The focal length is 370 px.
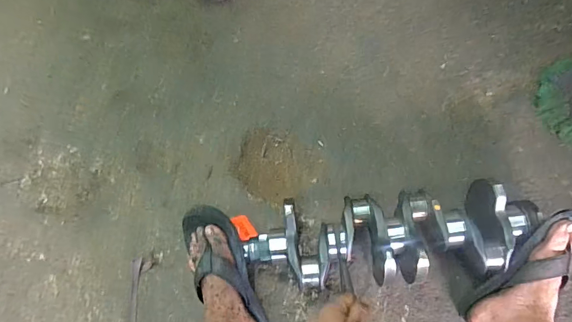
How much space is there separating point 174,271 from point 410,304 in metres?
0.452

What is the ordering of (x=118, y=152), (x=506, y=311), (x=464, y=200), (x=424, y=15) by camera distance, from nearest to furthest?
1. (x=506, y=311)
2. (x=464, y=200)
3. (x=118, y=152)
4. (x=424, y=15)

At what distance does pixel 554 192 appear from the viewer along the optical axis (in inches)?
30.08

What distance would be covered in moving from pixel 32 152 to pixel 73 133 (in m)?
0.099

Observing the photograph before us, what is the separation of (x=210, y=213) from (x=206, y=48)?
512 millimetres

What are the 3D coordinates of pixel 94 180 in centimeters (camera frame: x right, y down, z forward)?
(-42.3, 4.3, 82.5)

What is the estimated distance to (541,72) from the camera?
2.841 ft

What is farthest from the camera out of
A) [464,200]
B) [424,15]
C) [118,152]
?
[424,15]

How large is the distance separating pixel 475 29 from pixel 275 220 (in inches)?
27.63

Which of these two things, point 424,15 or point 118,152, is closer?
point 118,152

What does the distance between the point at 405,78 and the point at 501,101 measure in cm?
22.2

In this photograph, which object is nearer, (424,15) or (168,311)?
(168,311)

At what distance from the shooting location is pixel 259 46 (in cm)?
94.9

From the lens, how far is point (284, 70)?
0.911 meters

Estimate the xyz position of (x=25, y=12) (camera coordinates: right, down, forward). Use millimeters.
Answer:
(-728, -415, 1042)

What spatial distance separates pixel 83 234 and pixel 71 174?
15.0 cm

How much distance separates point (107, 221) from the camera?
2.554ft

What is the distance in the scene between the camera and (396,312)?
0.680m

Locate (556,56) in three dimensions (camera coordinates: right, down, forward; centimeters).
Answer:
(63.7, -24.6, 87.8)

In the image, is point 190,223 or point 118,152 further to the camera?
point 118,152

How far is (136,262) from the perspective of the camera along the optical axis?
727 millimetres

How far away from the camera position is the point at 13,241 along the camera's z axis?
76.9 cm

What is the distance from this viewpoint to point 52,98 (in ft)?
2.977
